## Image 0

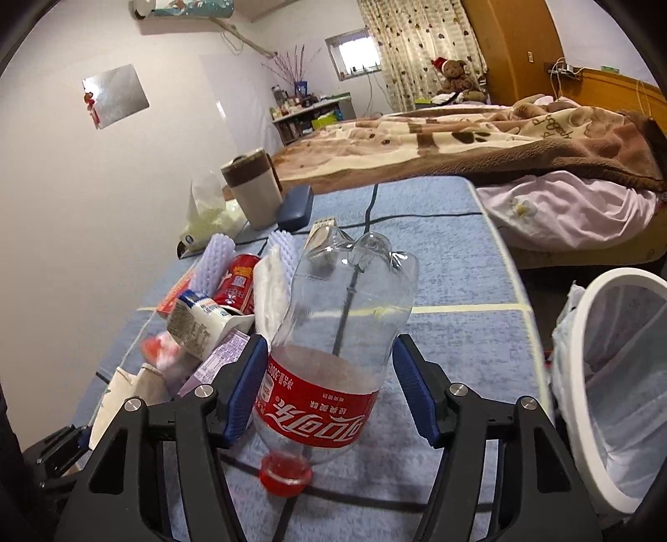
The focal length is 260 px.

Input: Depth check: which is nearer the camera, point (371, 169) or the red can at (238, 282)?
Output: The red can at (238, 282).
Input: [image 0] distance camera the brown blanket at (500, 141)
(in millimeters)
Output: 598 mm.
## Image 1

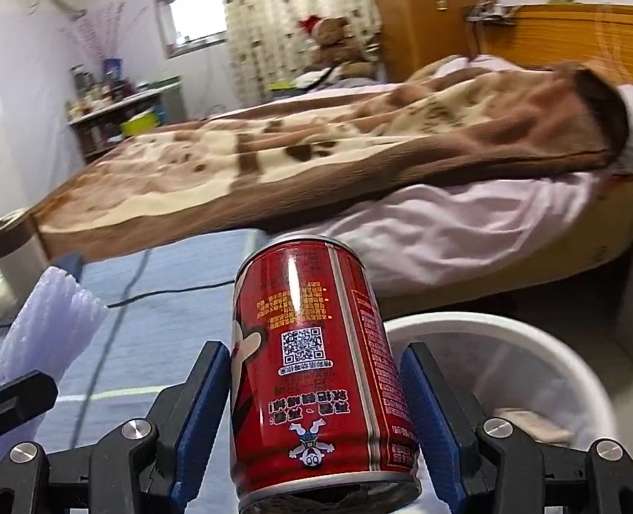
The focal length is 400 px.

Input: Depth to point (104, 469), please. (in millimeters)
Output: 61 mm.
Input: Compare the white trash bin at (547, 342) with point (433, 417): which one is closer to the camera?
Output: Point (433, 417).
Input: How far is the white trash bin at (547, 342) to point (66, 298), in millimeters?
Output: 322 mm.
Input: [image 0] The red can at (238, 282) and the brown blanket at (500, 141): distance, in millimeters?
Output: 855 mm.
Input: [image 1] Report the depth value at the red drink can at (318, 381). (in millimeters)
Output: 91 mm.
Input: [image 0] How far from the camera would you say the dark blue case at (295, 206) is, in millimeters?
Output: 421 mm.
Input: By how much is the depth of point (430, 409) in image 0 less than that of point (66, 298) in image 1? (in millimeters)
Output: 86 mm.
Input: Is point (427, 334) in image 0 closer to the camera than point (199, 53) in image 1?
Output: Yes.
